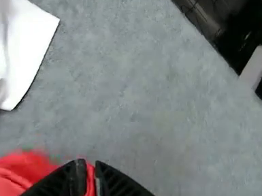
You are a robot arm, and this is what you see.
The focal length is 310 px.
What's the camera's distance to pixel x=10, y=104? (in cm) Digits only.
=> 28.6
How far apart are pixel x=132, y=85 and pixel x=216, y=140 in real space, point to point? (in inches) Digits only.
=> 5.2
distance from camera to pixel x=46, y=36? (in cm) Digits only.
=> 32.1
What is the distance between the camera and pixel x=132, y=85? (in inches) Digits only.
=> 14.2
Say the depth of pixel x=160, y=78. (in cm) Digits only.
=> 38.0
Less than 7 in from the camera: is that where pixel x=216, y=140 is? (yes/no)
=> no
